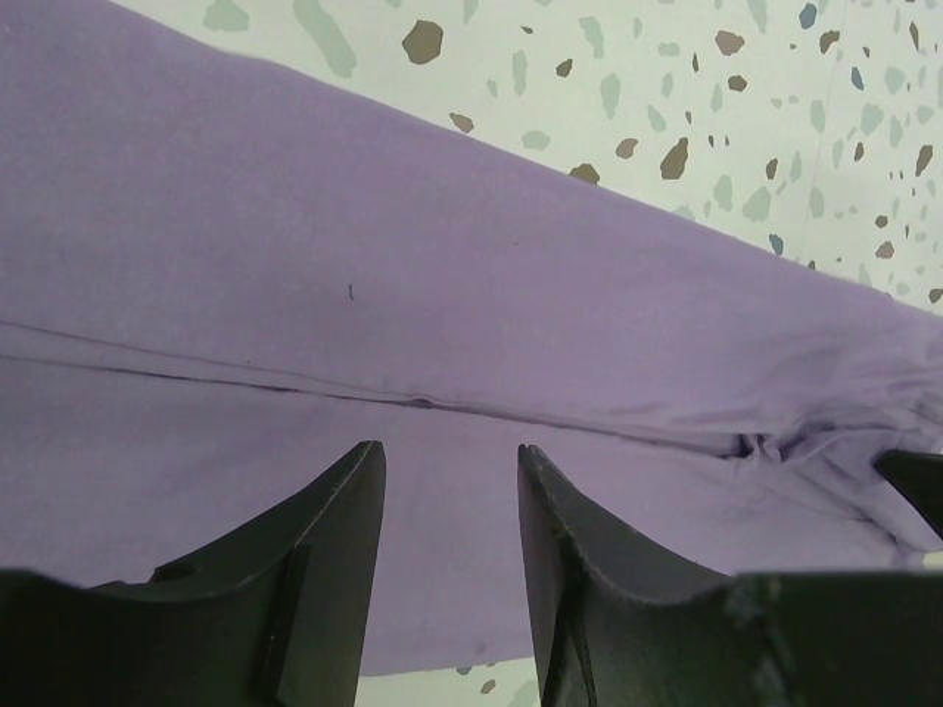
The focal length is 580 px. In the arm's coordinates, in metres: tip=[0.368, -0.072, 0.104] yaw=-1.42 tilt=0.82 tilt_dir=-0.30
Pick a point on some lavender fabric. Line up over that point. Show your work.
Lavender fabric: at (224, 224)
Going straight down, the gripper lands at: (358, 391)
Error right in the image ~ -0.047 m
Error up in the image ~ 0.064 m
Image right, in the arm's axes = (cos(yaw), sin(yaw)) = (cos(-1.42), sin(-1.42)) = (0.150, -0.989)
Image up, in the arm's axes = (-sin(yaw), cos(yaw)) = (0.989, 0.150)
Move = error right * image right + error up * image up = -0.047 * (0.150, -0.989) + 0.064 * (0.989, 0.150) = (0.056, 0.056) m
Target = tip + move = (0.368, -0.072) + (0.056, 0.056) = (0.424, -0.016) m
Length of the move = sqrt(0.056**2 + 0.056**2) = 0.079 m
Lined up before the move (within 0.02 m)? 0.079 >= 0.02, so no
